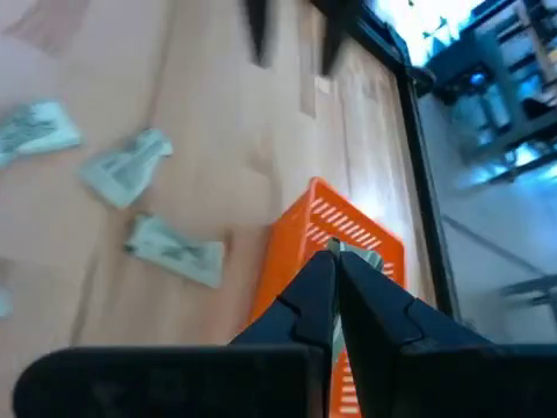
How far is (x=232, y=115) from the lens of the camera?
323 mm

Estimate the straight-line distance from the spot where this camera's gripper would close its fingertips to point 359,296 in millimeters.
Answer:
29

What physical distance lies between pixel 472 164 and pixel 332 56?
357.2 centimetres

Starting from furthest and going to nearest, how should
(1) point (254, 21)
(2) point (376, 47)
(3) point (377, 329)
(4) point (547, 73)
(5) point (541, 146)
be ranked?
(5) point (541, 146) → (4) point (547, 73) → (2) point (376, 47) → (1) point (254, 21) → (3) point (377, 329)

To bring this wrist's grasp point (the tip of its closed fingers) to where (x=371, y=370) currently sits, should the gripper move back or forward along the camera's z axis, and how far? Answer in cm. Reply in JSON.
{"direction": "back", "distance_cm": 3.5}

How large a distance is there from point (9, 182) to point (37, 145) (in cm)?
2.4

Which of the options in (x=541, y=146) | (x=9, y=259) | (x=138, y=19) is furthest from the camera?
(x=541, y=146)

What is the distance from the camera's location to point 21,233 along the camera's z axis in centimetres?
19.7

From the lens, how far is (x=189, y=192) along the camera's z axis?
0.881 feet

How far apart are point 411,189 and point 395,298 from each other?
0.439 metres

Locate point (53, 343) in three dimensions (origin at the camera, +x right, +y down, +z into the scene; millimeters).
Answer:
(-107, 64, 189)

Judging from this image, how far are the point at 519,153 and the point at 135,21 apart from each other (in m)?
3.871

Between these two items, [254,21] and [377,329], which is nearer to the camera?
[377,329]

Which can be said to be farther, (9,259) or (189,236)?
(189,236)

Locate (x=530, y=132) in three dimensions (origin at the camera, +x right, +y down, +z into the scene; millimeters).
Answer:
(2117, -637, 2997)

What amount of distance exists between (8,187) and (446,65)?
3.743 m

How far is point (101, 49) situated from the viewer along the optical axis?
0.871 ft

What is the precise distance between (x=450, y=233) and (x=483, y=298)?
480mm

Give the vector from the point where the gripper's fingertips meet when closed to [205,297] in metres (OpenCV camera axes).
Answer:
(-0.065, 0.039, 0.139)

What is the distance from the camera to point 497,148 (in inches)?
126.42

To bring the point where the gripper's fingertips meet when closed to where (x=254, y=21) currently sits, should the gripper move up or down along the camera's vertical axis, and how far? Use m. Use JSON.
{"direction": "up", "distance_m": 0.094}

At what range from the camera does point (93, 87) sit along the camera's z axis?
0.823ft

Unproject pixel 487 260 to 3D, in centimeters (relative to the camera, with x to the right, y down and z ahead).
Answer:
(158.0, 39.0, 273.3)

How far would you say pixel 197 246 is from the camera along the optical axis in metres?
0.249

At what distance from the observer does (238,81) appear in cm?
34.4

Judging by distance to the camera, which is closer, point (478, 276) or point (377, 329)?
point (377, 329)

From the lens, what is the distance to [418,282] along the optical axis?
0.414m
